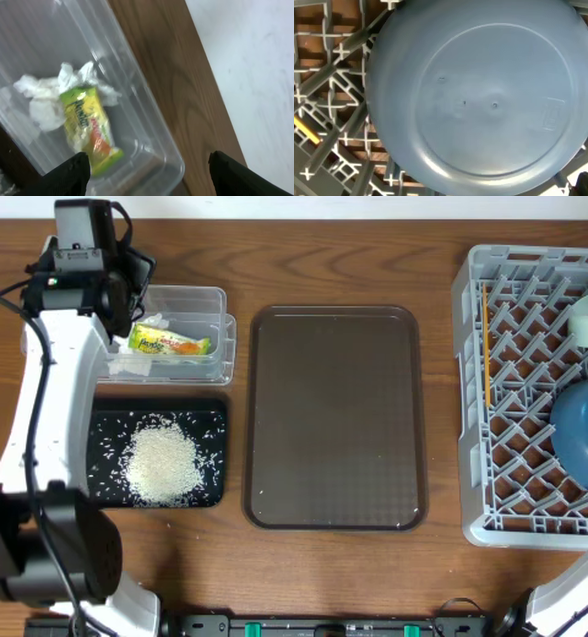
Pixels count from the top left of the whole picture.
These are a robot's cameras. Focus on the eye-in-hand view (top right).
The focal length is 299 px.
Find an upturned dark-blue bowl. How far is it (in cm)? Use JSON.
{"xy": [482, 83], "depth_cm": 21.3}
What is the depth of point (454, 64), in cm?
21.0
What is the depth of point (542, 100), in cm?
21.6
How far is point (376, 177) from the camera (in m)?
0.361
